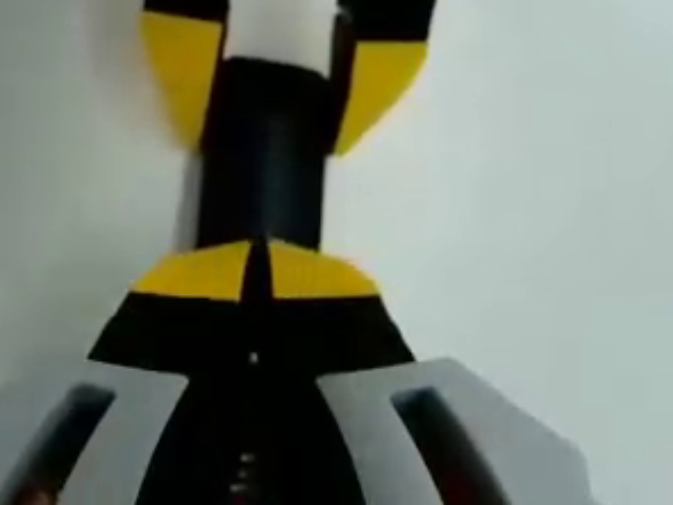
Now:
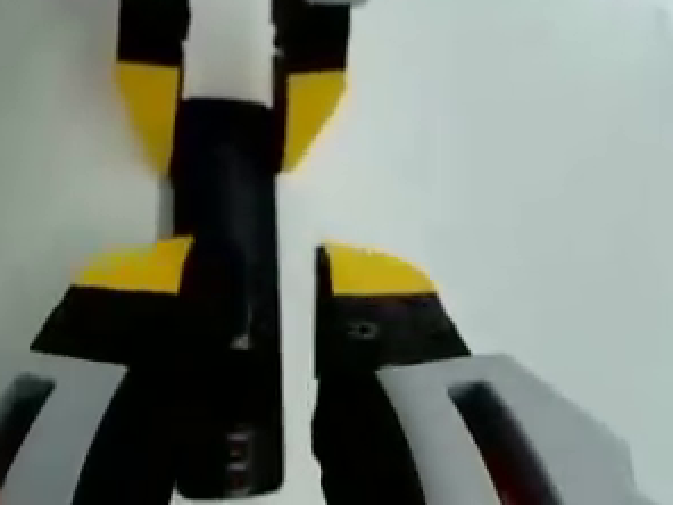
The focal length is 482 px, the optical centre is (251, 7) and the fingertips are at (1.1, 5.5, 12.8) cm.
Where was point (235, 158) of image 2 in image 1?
[279, 131]
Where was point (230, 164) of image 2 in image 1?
[272, 138]
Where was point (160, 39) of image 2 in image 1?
out of view
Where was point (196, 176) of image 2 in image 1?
[232, 148]
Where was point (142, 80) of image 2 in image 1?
[173, 34]
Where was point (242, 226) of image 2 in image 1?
[280, 209]
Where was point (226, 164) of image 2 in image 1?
[267, 137]
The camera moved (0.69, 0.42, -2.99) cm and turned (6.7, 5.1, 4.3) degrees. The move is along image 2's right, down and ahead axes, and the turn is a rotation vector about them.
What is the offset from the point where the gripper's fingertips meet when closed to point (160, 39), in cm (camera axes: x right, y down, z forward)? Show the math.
In image 1: out of view, so can't triangulate
Depth by eye ≈ 14.9 cm
Right of the camera = (x − centre x) × depth ÷ focal length = (160 − 251) × 14.9 ÷ 482 = -2.8 cm
Down from the camera = (y − centre y) × depth ÷ focal length = (39 − 7) × 14.9 ÷ 482 = 1.0 cm
From the fingertips = (right, down, depth) − fingertips = (-2.8, 1.0, 14.9) − (1.1, 5.5, 12.8) = (-3.9, -4.5, 2.1) cm
Would the fingertips close on that exact spot? no
